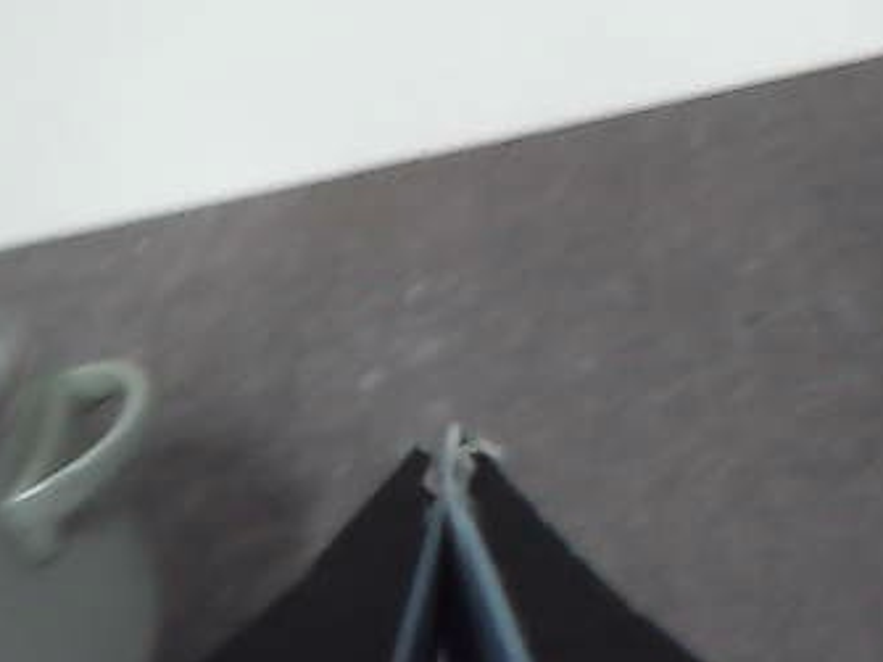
The pot handle located at 54,486 — depth?
A. 6.7 centimetres
B. 35.0 centimetres
C. 20.2 centimetres
D. 11.6 centimetres
Answer: B
The pot handle located at 54,486 — real length?
A. 1.8 centimetres
B. 3.6 centimetres
C. 7.2 centimetres
Answer: C
